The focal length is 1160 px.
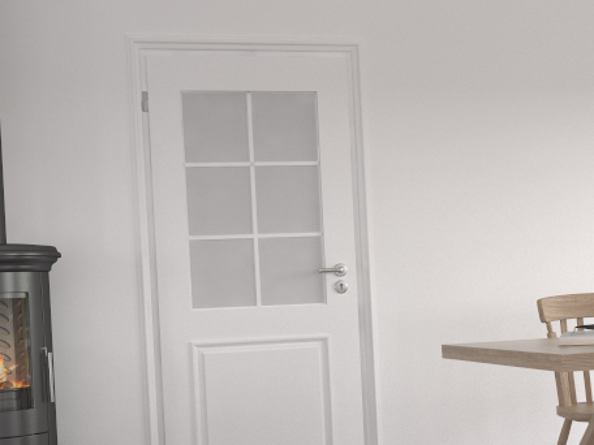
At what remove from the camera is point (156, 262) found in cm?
500

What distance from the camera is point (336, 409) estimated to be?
16.8 ft

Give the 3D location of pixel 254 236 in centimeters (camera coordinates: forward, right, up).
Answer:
(511, -18, -6)

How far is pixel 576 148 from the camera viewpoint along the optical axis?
214 inches

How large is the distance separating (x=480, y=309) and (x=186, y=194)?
1.43 meters

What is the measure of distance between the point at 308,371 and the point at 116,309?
0.87m

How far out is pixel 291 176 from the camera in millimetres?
5168

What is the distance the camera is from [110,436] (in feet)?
16.1

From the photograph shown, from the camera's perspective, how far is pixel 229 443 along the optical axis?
4998mm

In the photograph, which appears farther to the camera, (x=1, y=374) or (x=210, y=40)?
(x=210, y=40)

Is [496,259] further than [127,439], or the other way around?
[496,259]

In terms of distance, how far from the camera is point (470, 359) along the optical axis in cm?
374

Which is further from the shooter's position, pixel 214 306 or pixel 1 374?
pixel 214 306

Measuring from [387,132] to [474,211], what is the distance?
55 centimetres

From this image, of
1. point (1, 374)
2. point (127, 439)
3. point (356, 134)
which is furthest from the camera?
point (356, 134)

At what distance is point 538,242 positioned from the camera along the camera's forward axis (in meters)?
5.36

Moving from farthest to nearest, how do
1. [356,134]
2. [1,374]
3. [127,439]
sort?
[356,134] > [127,439] > [1,374]

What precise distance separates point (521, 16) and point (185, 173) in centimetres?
174

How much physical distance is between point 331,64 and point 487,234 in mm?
1053

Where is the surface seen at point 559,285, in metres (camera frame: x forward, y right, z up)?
(5.36, 1.24, -0.30)

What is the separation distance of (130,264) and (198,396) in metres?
0.63

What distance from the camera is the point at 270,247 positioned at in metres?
5.12

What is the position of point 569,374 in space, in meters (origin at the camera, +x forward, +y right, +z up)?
(4.56, 1.10, -0.61)
